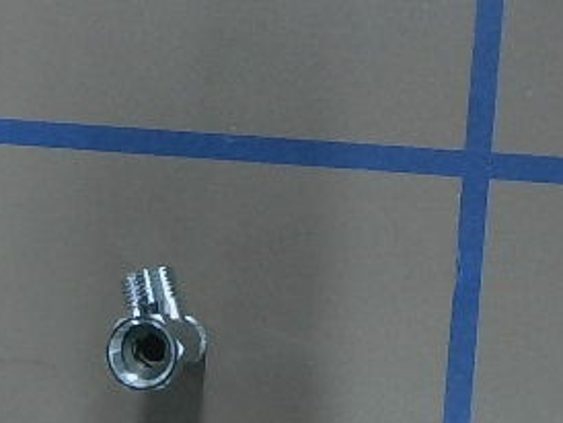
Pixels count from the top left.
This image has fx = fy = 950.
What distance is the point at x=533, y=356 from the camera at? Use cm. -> Estimated at 35.1cm.
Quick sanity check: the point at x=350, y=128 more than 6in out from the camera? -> Yes.
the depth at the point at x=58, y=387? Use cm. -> Looks like 37.1cm.
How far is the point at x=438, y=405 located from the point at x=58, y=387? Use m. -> Around 0.146m, point to point.
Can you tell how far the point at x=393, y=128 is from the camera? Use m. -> Its depth is about 0.357m.
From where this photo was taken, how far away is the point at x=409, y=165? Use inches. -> Maybe 14.0in.
